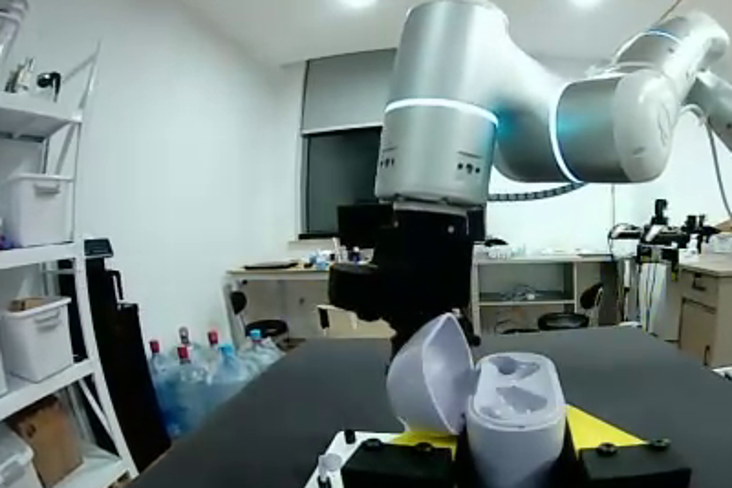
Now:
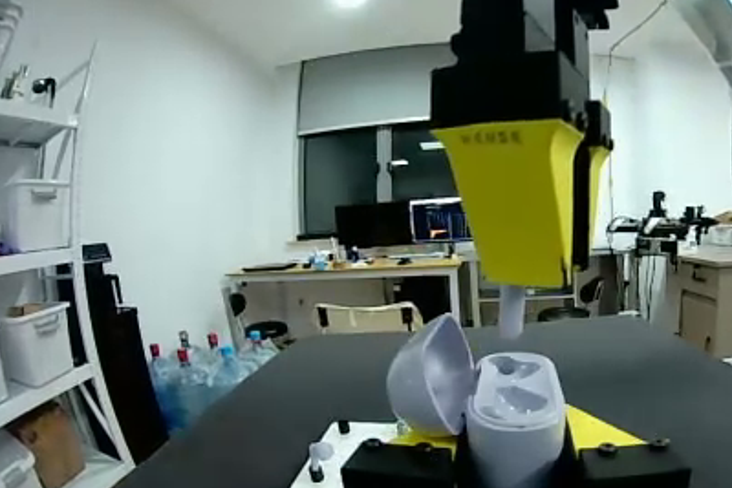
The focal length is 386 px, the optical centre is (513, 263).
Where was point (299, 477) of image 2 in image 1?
[307, 487]
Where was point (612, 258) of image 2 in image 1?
[613, 264]
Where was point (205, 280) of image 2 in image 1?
[206, 277]
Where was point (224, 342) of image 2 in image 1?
[224, 340]
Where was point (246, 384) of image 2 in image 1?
[250, 388]
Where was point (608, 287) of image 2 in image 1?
[608, 293]
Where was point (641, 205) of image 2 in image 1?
[643, 212]
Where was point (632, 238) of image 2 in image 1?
[633, 245]
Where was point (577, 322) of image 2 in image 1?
[577, 330]
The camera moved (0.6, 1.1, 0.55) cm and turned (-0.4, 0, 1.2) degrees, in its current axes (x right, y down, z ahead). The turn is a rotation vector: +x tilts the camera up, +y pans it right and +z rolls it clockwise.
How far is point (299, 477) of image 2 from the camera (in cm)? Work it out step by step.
Same point in image 1: (307, 487)
Lens distortion: too large to triangulate
Estimated depth ≈ 24.0 cm
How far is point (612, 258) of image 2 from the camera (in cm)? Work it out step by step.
Same point in image 1: (613, 264)
Lens distortion: small
Without the rotation = (613, 264) rotated by (0.4, 0, -1.2) degrees = (613, 259)
Parallax in x = 613 − 612 = 1 px, too small to triangulate
Estimated depth ≈ 265.1 cm
